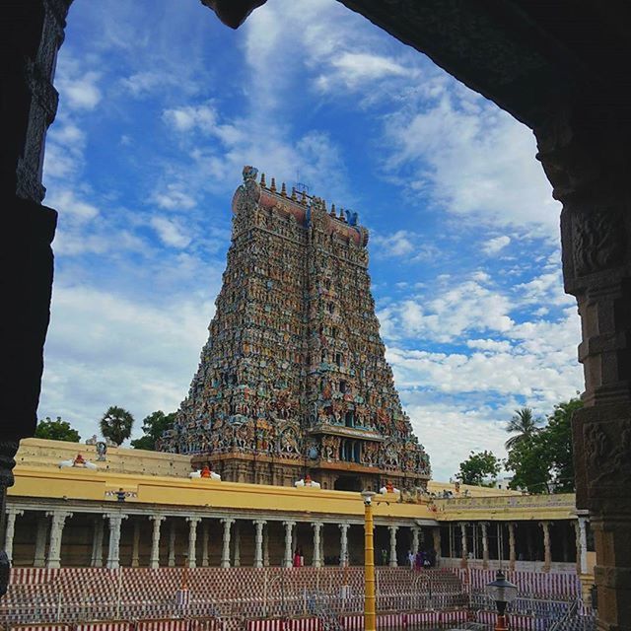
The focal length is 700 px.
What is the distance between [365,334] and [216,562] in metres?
21.1

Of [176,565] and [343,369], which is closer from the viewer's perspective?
[176,565]

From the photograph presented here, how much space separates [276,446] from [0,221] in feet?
126

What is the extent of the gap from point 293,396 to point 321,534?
31.3 feet

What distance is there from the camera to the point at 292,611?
22156 millimetres

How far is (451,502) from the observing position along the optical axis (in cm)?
3672

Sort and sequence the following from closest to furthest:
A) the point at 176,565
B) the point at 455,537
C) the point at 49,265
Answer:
1. the point at 49,265
2. the point at 176,565
3. the point at 455,537

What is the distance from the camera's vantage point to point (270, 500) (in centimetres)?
3038

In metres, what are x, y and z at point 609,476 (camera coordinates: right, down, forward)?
(1.60, 0.88, 3.81)

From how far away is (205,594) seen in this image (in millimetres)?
21312

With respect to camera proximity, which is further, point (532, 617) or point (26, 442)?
point (26, 442)

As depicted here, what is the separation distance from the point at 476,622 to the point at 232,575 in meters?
8.85

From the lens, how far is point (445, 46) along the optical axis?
148 inches

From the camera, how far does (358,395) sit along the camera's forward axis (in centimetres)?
4419

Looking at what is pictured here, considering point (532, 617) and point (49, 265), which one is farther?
point (532, 617)

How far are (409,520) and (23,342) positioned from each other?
3559cm

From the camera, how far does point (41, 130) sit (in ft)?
7.06

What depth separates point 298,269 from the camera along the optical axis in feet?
155

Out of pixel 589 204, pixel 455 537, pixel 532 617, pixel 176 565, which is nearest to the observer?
pixel 589 204

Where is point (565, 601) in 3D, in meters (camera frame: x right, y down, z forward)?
(8.32, 9.54, 23.25)

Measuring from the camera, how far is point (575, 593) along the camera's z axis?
24.1 m

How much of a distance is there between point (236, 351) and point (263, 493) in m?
12.9

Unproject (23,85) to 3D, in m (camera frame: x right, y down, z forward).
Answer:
(-0.85, -0.67, 2.03)
